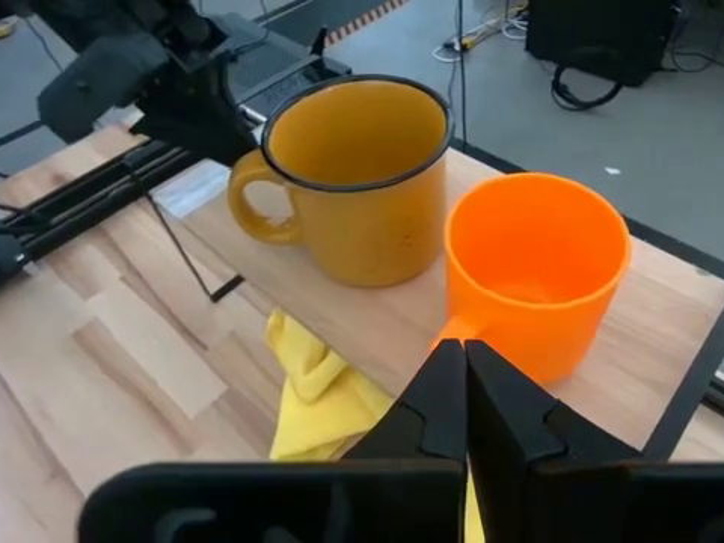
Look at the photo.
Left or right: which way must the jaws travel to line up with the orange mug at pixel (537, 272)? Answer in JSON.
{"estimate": "right"}
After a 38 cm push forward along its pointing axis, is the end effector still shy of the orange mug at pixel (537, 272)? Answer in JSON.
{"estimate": false}
